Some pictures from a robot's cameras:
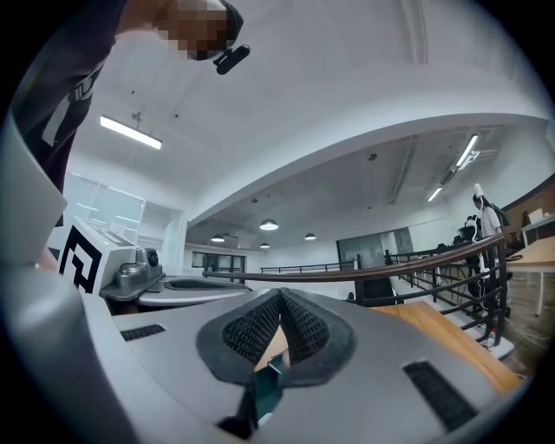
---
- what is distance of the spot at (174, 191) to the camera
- 3.19 m
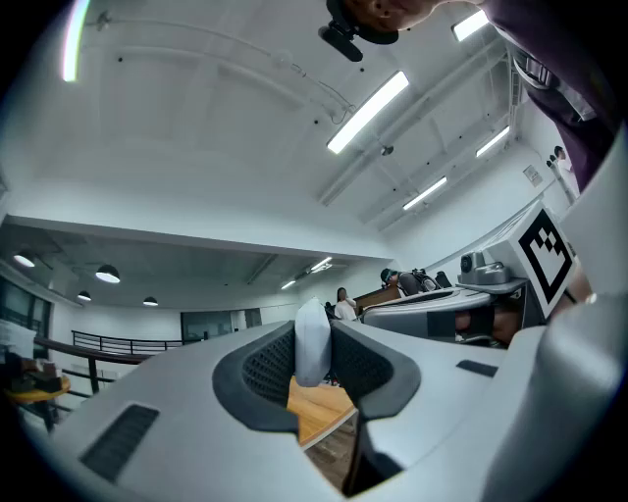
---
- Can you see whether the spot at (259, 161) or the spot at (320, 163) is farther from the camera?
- the spot at (320, 163)
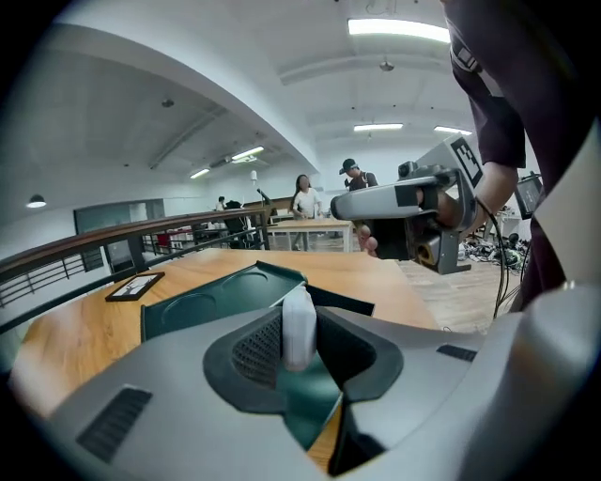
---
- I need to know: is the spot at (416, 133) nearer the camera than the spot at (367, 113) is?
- no
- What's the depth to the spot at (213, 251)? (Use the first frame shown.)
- 6.56 m
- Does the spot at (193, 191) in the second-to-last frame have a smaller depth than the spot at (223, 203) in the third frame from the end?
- yes
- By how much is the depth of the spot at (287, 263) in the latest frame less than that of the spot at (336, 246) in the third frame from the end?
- 5.98 m
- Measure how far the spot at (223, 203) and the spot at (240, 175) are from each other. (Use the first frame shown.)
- 0.66 m
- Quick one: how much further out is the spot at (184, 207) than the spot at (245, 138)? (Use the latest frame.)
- 1.41 m
